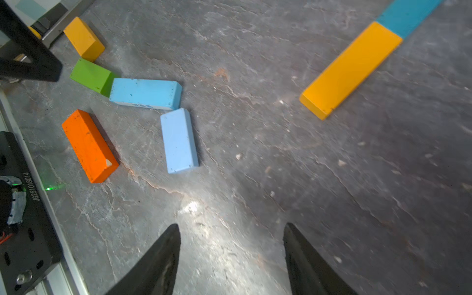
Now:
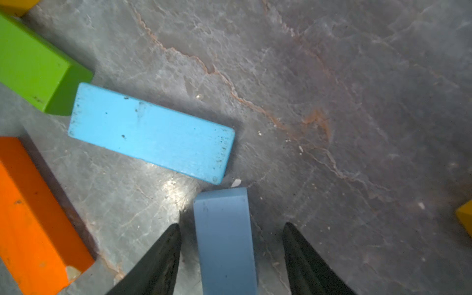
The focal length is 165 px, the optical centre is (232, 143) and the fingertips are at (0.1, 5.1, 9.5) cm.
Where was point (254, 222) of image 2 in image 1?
[194, 128]
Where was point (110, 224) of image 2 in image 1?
[126, 145]
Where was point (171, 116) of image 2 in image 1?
[150, 82]
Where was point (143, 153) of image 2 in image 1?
[138, 100]
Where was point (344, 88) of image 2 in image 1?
[232, 55]
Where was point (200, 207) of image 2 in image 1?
[163, 117]
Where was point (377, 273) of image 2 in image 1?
[263, 143]
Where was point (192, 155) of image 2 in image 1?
[159, 96]
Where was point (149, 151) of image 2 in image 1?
[141, 98]
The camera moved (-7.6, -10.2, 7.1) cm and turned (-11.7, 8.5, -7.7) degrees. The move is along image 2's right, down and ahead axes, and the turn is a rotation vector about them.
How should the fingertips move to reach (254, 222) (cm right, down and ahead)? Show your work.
In image 1: (194, 128)
Lens distortion: small
Without the rotation = (194, 128) rotated by (11.7, -8.5, 7.7) degrees = (170, 84)
Shift in y = 84 - 222 = -138 px
Pixels from centre = 84 - 143 = -59 px
Depth = (focal length * move down - pixels from centre * move ahead) / shift = (165 * (-10.2) - (-59) * 7.1) / (-138) = (-1683 - (-418.9)) / (-138) = -1264.1 / (-138) = 9.2 cm
Right of the camera ≈ 1.2 cm
Down from the camera ≈ 4.1 cm
Offset = (right, down, depth) - fingertips = (1.2, 4.1, 9.2) - (0.1, 5.1, 9.5) = (1.1, -1.0, -0.3) cm
Between the fingers? maybe
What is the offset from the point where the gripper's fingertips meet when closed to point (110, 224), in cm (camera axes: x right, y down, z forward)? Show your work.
In image 1: (126, 145)
Lens distortion: small
Without the rotation = (126, 145) rotated by (11.7, -8.5, 7.7) degrees = (87, 91)
Shift in y = 91 - 224 = -133 px
Pixels from centre = 91 - 143 = -52 px
Depth = (focal length * move down - pixels from centre * move ahead) / shift = (165 * (-10.2) - (-52) * 7.1) / (-133) = (-1683 - (-369.2)) / (-133) = -1313.8 / (-133) = 9.9 cm
Right of the camera ≈ -7.3 cm
Down from the camera ≈ 4.5 cm
Offset = (right, down, depth) - fingertips = (-7.3, 4.5, 9.9) - (0.1, 5.1, 9.5) = (-7.4, -0.6, 0.4) cm
Between the fingers? no
